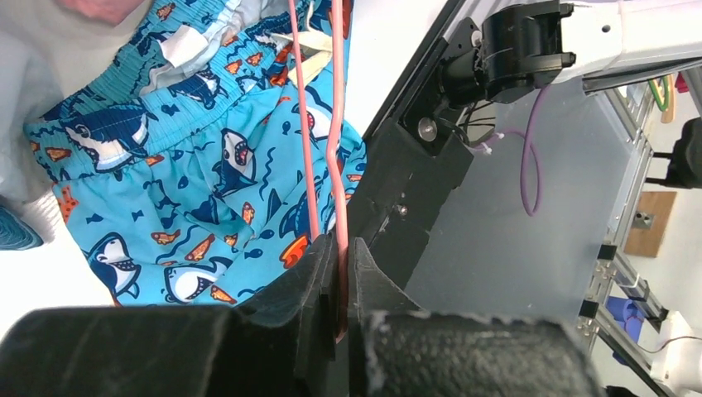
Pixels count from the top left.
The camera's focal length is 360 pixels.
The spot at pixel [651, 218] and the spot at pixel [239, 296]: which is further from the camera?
the spot at pixel [651, 218]
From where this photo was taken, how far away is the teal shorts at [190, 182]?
27.2 centimetres
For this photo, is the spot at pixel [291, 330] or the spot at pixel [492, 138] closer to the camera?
the spot at pixel [291, 330]
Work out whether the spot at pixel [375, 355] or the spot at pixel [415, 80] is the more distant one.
the spot at pixel [415, 80]
